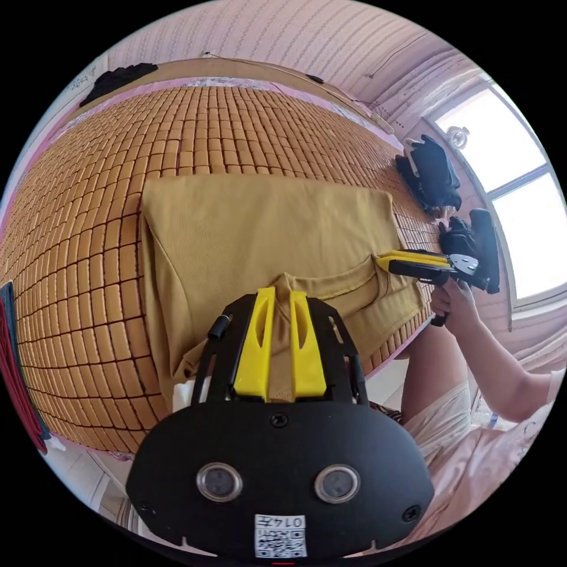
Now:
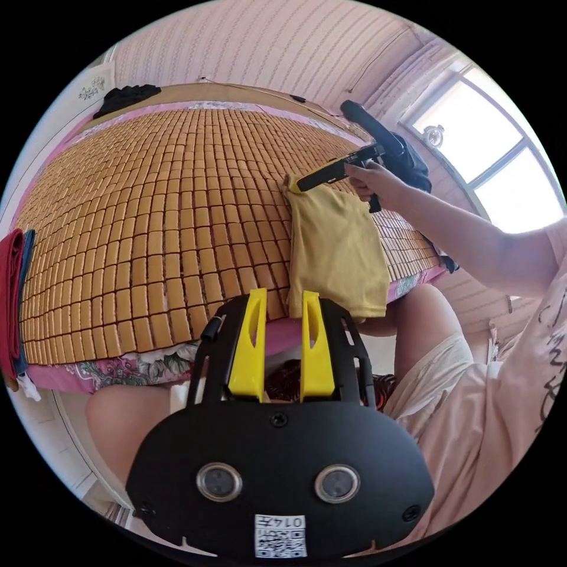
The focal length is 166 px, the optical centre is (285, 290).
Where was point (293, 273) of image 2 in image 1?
hidden
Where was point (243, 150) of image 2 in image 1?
[263, 149]
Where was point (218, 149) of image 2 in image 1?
[228, 146]
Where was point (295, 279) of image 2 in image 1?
hidden
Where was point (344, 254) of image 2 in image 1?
[383, 311]
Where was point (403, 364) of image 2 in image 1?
[411, 404]
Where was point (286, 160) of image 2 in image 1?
[319, 167]
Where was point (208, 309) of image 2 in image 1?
hidden
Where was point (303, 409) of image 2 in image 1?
on the gripper
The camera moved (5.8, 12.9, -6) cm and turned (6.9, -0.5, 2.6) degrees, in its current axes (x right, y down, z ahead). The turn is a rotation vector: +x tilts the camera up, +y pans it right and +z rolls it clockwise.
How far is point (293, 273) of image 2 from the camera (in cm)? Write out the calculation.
Same point in image 1: hidden, so can't triangulate
Estimated depth ~ 24.8 cm
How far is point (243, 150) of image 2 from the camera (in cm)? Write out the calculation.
Same point in image 1: (263, 149)
Lens distortion: too large to triangulate
Estimated depth ~ 32.1 cm
